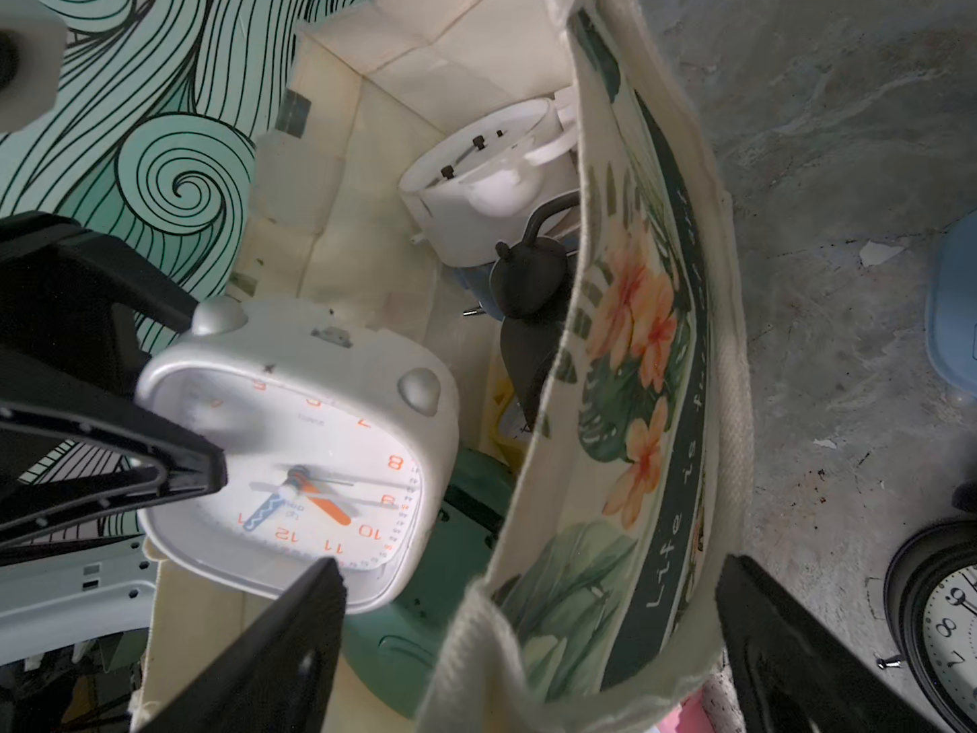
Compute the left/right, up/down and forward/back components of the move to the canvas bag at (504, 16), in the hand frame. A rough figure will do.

left 0 inches / up 4 inches / forward 7 inches

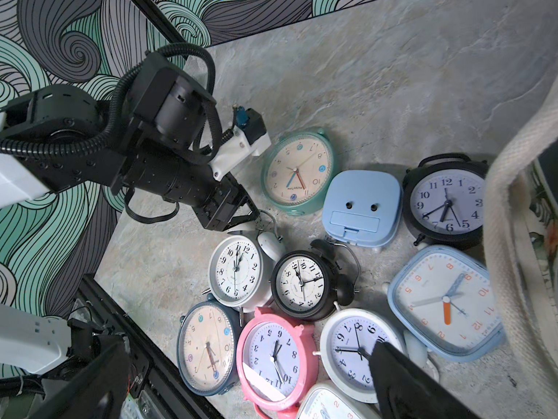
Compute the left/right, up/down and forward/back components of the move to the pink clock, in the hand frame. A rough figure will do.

right 2 inches / down 8 inches / forward 6 inches

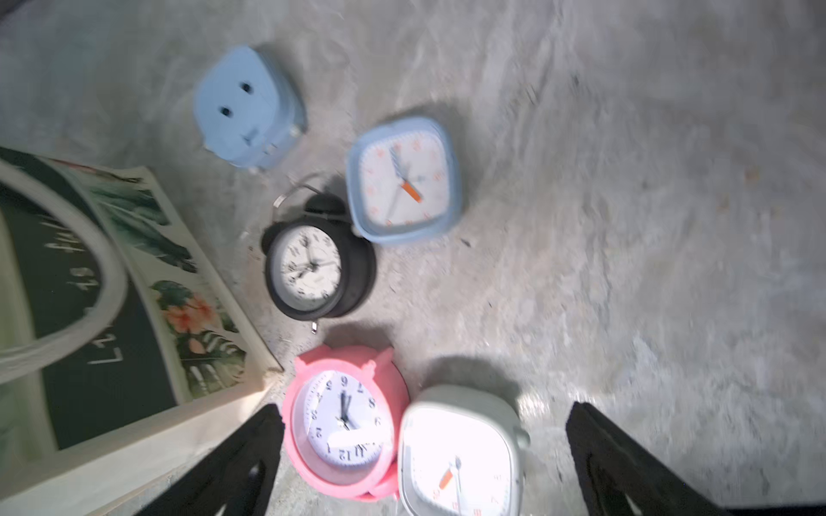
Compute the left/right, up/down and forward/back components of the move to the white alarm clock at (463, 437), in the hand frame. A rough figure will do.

right 1 inch / down 5 inches / forward 3 inches

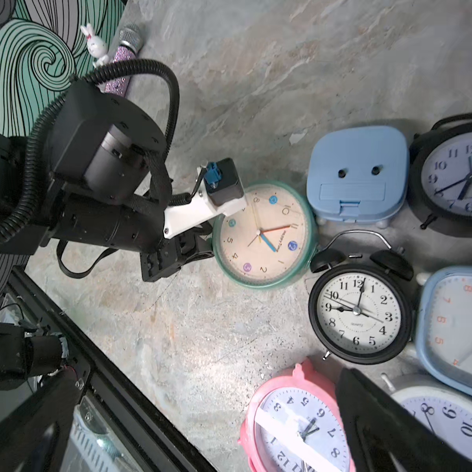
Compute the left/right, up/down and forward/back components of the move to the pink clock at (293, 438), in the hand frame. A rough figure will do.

right 3 inches / down 7 inches / forward 3 inches

